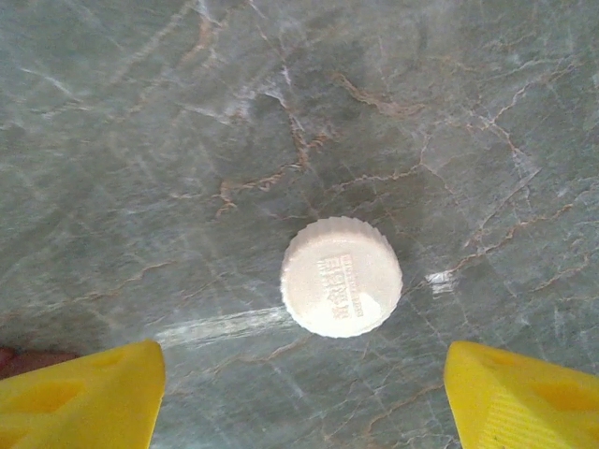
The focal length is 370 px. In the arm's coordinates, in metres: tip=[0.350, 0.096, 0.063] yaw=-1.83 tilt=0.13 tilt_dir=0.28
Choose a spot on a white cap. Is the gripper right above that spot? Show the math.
White cap: at (342, 275)
Where the gripper would land: (311, 293)
Gap right in the picture ≈ 0.010 m
Gap up in the picture ≈ 0.008 m
Picture right, in the arm's axes = (cos(yaw), sin(yaw)) = (cos(-1.83), sin(-1.83)) = (-0.256, -0.967)
Picture up, in the arm's axes = (-sin(yaw), cos(yaw)) = (0.967, -0.256)
Move = gap right * picture right + gap up * picture up = 0.010 * (-0.256, -0.967) + 0.008 * (0.967, -0.256) = (0.005, -0.012) m
Goal = tip + move = (0.350, 0.096) + (0.005, -0.012) = (0.355, 0.084) m
Distance to move = sqrt(0.005^2 + (-0.012)^2) = 0.013 m
Lined up (within 0.02 m)? 0.013 < 0.02, so yes
